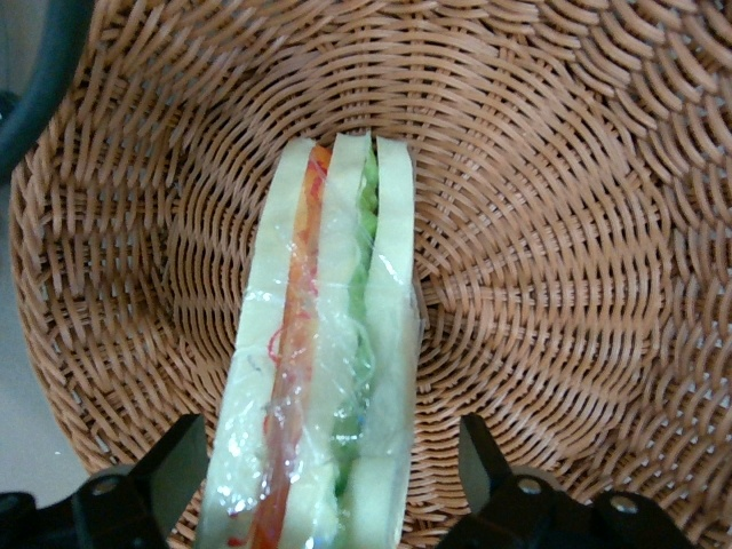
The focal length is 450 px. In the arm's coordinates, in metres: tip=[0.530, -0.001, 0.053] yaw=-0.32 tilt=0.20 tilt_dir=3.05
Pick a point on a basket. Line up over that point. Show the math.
Basket: pixel (549, 229)
Spot straight below the gripper: (359, 377)
Gap right in the picture: about 0.078 m
Gap up in the picture: about 0.068 m
Picture right, in the arm's axes = (cos(yaw), sin(yaw)) = (cos(-0.32), sin(-0.32)) = (0.949, -0.315)
Picture up, in the arm's axes = (-sin(yaw), cos(yaw)) = (0.315, 0.949)
Move = gap right * picture right + gap up * picture up = 0.078 * (0.949, -0.315) + 0.068 * (0.315, 0.949) = (0.095, 0.040) m
New position = tip + move = (0.530, -0.001) + (0.095, 0.040) = (0.625, 0.039) m
Length of the move = sqrt(0.095^2 + 0.040^2) = 0.103 m
Lined up to begin with (within 0.02 m)? 0.103 >= 0.02, so no
